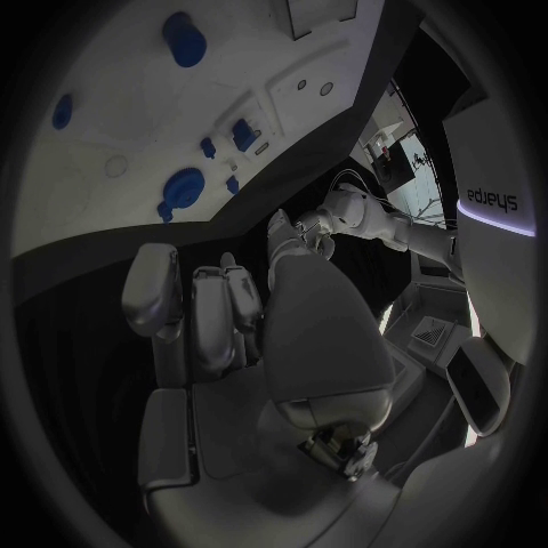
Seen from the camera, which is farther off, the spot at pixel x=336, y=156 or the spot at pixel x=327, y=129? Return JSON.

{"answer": "spot at pixel x=336, y=156"}

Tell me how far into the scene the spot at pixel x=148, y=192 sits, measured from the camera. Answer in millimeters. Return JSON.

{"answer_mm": 143}

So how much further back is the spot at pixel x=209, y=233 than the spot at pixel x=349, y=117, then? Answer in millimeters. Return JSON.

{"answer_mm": 177}

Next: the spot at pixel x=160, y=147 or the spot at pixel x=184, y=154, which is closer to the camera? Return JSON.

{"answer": "spot at pixel x=160, y=147"}

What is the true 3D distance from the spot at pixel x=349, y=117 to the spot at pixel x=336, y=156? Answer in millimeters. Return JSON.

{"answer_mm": 238}

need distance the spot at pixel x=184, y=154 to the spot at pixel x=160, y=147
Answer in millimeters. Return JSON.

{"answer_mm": 34}

